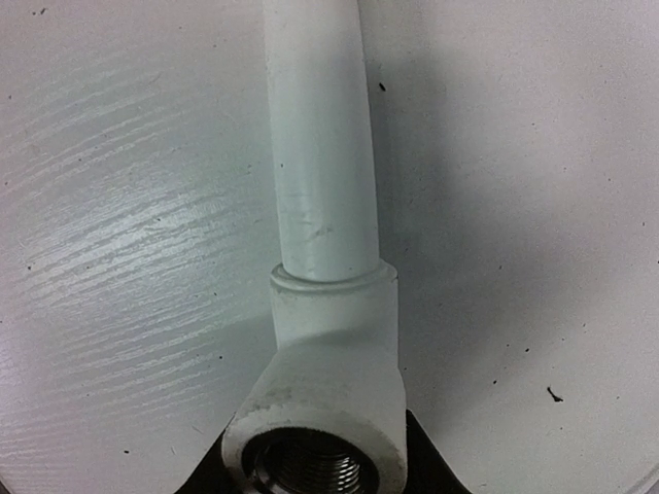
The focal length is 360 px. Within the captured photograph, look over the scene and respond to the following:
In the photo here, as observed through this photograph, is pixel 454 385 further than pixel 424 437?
Yes

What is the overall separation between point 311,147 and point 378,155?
31 mm

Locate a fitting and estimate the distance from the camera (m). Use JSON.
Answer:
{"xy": [330, 350], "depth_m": 0.075}

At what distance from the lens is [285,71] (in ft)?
0.29

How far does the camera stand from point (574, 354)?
0.14 meters

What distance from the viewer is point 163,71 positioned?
0.299 ft

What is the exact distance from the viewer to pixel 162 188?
98 millimetres

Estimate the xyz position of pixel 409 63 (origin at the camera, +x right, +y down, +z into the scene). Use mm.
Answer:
(29, -61, 104)

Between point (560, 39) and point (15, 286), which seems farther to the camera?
point (560, 39)

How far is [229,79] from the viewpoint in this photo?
9.6 centimetres

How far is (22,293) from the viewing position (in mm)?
93

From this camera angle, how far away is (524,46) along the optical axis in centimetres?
11.1

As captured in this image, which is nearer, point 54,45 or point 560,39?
point 54,45

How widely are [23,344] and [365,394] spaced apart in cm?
12.4

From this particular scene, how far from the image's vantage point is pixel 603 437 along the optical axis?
173 mm

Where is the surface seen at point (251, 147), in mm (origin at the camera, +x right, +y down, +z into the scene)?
(-21, -30, 101)

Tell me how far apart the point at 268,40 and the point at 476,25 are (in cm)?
7.7

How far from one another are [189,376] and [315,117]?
91 mm
